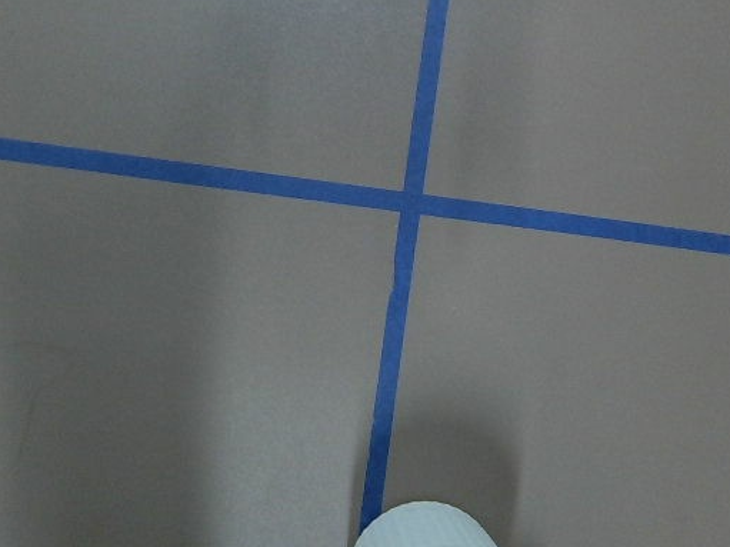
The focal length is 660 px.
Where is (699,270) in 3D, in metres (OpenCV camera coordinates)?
(0.172, -0.002, 0.347)

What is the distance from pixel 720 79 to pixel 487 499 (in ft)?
0.806

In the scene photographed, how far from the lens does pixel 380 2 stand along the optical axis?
32.1 cm

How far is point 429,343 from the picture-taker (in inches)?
13.09

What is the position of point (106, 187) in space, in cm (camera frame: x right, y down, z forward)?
(-12.4, -4.1, 31.1)

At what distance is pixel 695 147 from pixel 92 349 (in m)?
0.318

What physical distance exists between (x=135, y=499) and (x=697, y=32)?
366mm

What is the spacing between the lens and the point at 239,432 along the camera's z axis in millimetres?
324

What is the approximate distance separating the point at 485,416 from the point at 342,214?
125mm

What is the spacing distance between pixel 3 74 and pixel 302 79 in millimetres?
140

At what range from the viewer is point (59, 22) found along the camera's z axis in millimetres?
304

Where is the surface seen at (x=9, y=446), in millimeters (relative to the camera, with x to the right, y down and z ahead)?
(-170, 83, 312)

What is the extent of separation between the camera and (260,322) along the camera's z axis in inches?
12.69

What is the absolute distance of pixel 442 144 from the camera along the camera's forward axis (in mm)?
328

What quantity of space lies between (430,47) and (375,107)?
0.133 feet

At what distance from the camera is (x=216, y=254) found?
12.53 inches

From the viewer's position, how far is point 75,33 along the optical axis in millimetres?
305

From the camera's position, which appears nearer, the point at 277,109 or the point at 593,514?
the point at 277,109

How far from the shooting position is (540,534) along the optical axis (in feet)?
1.129

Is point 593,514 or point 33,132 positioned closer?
point 33,132

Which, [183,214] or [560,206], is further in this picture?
[560,206]
